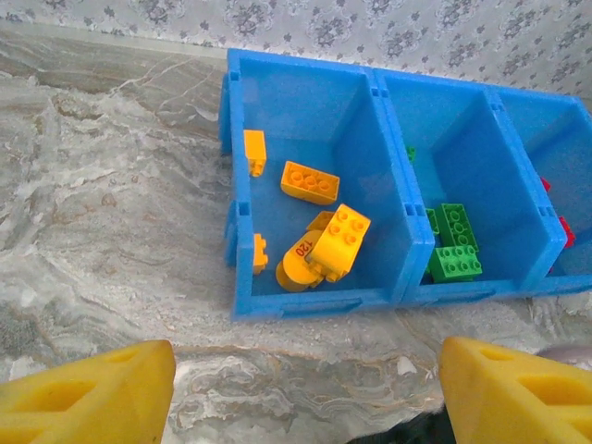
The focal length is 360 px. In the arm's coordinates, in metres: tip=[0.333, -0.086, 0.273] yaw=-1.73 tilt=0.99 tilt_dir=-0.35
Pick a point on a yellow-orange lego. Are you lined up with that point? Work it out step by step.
Yellow-orange lego: pixel (307, 184)
Spot straight below the gripper: (223, 406)
Offset right in the image ≈ 0.066 m
Offset up in the image ≈ 0.220 m
Image right, in the arm's axes = (cos(yaw), sin(yaw)) = (cos(-1.73), sin(-1.73)) = (-0.159, -0.987)
Image up, in the arm's axes = (-sin(yaw), cos(yaw)) = (0.987, -0.159)
Move = offset right × image right + offset up × image up = 0.066 × (-0.159, -0.987) + 0.220 × (0.987, -0.159) = (0.207, -0.100) m
Target = tip + move = (0.333, -0.086) + (0.207, -0.100) = (0.540, -0.186) m
Distance to move = √(0.207² + (-0.100)²) = 0.230 m
Lined up (within 0.02 m)? 0.230 ≥ 0.02, so no
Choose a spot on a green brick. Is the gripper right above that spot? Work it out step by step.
Green brick: pixel (453, 264)
Spot straight below the gripper: (223, 406)
Offset right in the image ≈ 0.211 m
Offset up in the image ≈ 0.129 m
Image right, in the arm's axes = (cos(yaw), sin(yaw)) = (cos(-1.73), sin(-1.73)) = (-0.159, -0.987)
Image up, in the arm's axes = (-sin(yaw), cos(yaw)) = (0.987, -0.159)
Move = offset right × image right + offset up × image up = 0.211 × (-0.159, -0.987) + 0.129 × (0.987, -0.159) = (0.094, -0.229) m
Target = tip + move = (0.333, -0.086) + (0.094, -0.229) = (0.427, -0.315) m
Distance to move = √(0.094² + (-0.229)²) = 0.248 m
Lined up (within 0.02 m)? 0.248 ≥ 0.02, so no
